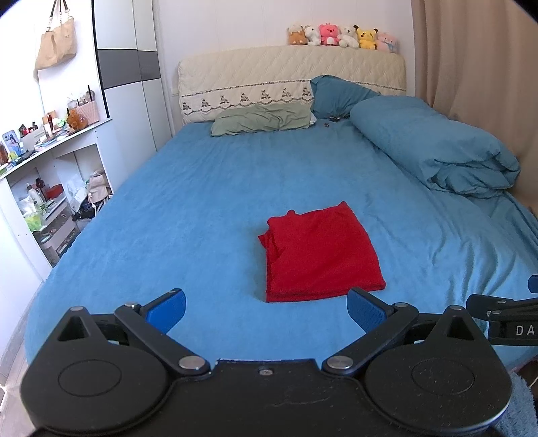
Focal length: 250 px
The small red garment near 320,254 is fixed in place. Closer to the camera or farther from it: which way does the teal pillow near 337,96 have to go to reach it?

closer

is the teal pillow near 337,96 down or up from the small red garment near 320,254 in the frame

up

At a 9.3 cm opening, is the small red garment near 320,254 too wide for the gripper fingers?

yes

